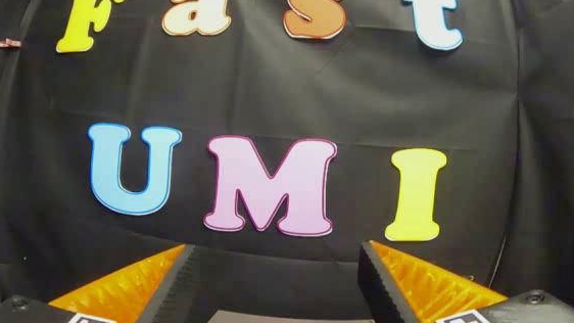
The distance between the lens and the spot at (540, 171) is 778 millimetres.
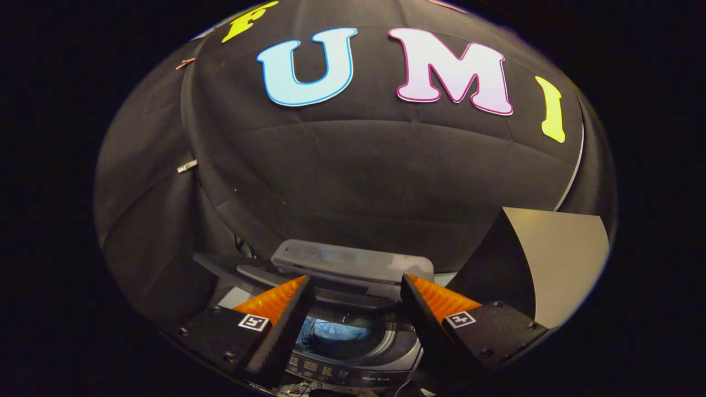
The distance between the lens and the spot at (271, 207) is 730 millimetres.
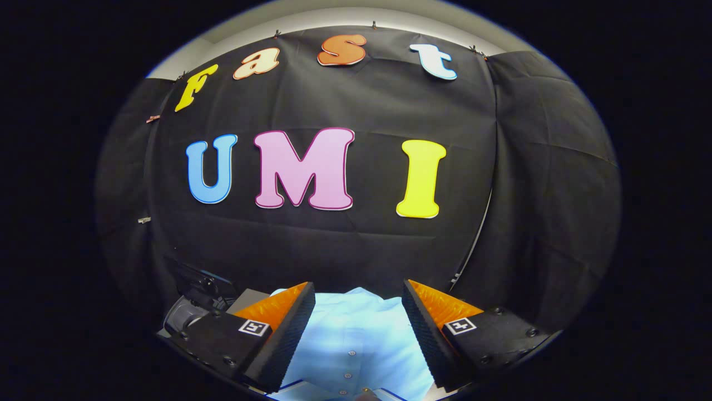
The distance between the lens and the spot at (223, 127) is 513 millimetres.
